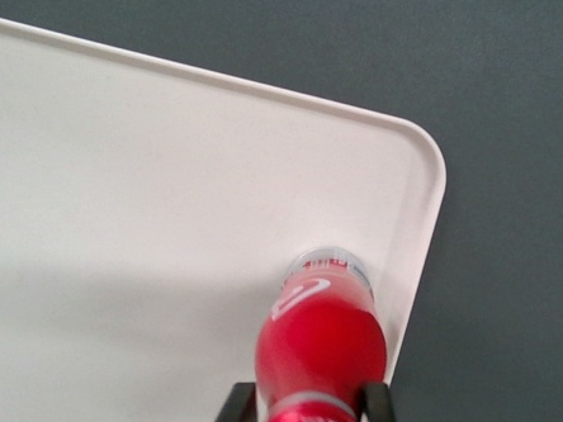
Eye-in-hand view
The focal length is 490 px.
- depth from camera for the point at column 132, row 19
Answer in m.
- Roughly 0.274 m.
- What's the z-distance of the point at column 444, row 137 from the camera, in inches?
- Roughly 10.9 in.
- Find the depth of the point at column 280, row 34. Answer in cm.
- Roughly 27.3 cm.
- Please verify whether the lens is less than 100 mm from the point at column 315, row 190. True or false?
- False.
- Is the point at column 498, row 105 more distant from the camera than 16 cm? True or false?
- True.
